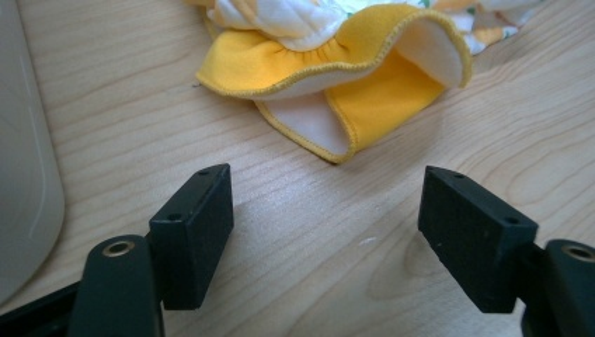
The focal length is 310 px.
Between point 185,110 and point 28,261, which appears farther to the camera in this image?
point 185,110

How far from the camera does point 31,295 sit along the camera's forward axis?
0.093 metres

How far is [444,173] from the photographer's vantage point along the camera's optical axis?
86 mm

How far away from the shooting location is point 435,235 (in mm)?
85

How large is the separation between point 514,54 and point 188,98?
0.163 meters

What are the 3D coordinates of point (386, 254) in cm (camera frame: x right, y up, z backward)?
(3.0, -2.9, -10.4)

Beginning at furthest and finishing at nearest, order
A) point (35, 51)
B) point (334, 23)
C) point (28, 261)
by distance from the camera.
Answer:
point (35, 51) > point (334, 23) > point (28, 261)

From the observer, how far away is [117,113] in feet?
0.411

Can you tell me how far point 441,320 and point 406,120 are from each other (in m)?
0.072

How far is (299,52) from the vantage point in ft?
0.405

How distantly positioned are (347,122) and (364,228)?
0.127ft

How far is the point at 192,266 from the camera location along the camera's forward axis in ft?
0.214

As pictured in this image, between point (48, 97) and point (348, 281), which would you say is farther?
point (48, 97)

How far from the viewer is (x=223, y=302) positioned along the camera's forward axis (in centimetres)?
9.4

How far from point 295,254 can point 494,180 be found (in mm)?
84

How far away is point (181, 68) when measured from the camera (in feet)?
0.455

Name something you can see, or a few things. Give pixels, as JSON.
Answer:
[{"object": "yellow frilled hem", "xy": [344, 84]}]

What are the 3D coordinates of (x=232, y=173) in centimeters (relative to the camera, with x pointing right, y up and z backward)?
(-2.5, -0.2, -11.5)
